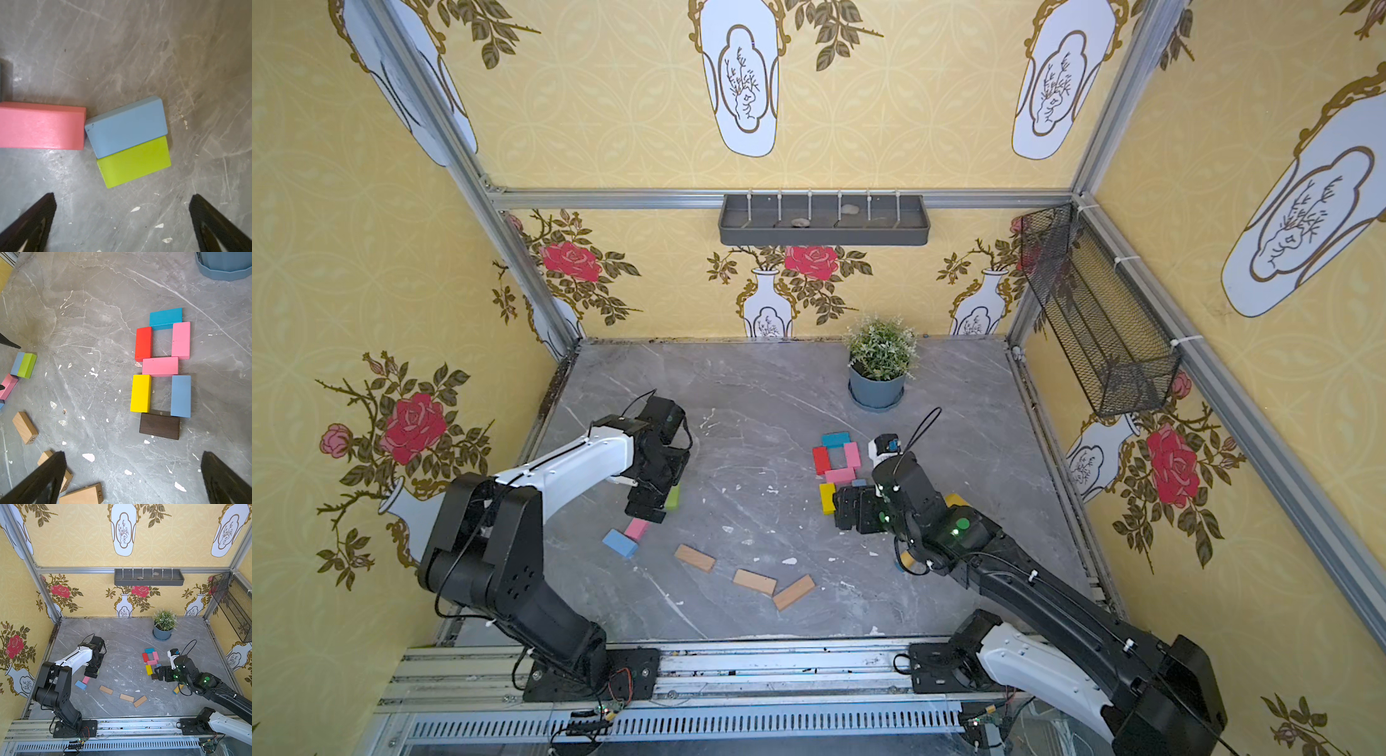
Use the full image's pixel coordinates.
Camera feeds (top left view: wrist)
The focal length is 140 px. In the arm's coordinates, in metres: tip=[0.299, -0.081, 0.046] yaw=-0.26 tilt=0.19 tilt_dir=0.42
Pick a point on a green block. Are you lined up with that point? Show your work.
Green block: pixel (135, 166)
Going straight down, the gripper lands at: (115, 173)
Offset right in the image: about 0.018 m
Offset up in the image: about 0.005 m
Image right, in the arm's axes = (cos(yaw), sin(yaw)) = (cos(-0.26), sin(-0.26)) = (0.966, -0.257)
Image up, in the arm's axes = (-sin(yaw), cos(yaw)) = (0.257, 0.966)
Move = offset right * image right + offset up * image up = 0.018 * (0.966, -0.257) + 0.005 * (0.257, 0.966) = (0.019, 0.000) m
Target = tip + move = (0.299, -0.081) + (0.019, 0.000) = (0.318, -0.081) m
Distance to move = sqrt(0.019^2 + 0.000^2) = 0.019 m
Lined up (within 0.02 m)? 0.019 < 0.02, so yes
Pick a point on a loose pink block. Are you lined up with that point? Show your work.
Loose pink block: pixel (37, 126)
Going straight down, the gripper lands at: (115, 173)
Offset right in the image: about -0.055 m
Offset up in the image: about 0.043 m
Image right, in the arm's axes = (cos(yaw), sin(yaw)) = (cos(-0.26), sin(-0.26)) = (0.966, -0.257)
Image up, in the arm's axes = (-sin(yaw), cos(yaw)) = (0.257, 0.966)
Move = offset right * image right + offset up * image up = -0.055 * (0.966, -0.257) + 0.043 * (0.257, 0.966) = (-0.042, 0.056) m
Target = tip + move = (0.299, -0.081) + (-0.042, 0.056) = (0.257, -0.025) m
Distance to move = sqrt((-0.042)^2 + 0.056^2) = 0.070 m
Lined up (within 0.02 m)? 0.070 >= 0.02, so no
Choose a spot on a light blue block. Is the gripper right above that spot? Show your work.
Light blue block: pixel (127, 126)
Going straight down, the gripper lands at: (115, 173)
Offset right in the image: about 0.010 m
Offset up in the image: about 0.040 m
Image right, in the arm's axes = (cos(yaw), sin(yaw)) = (cos(-0.26), sin(-0.26)) = (0.966, -0.257)
Image up, in the arm's axes = (-sin(yaw), cos(yaw)) = (0.257, 0.966)
Move = offset right * image right + offset up * image up = 0.010 * (0.966, -0.257) + 0.040 * (0.257, 0.966) = (0.020, 0.036) m
Target = tip + move = (0.299, -0.081) + (0.020, 0.036) = (0.319, -0.045) m
Distance to move = sqrt(0.020^2 + 0.036^2) = 0.041 m
Lined up (within 0.02 m)? 0.041 >= 0.02, so no
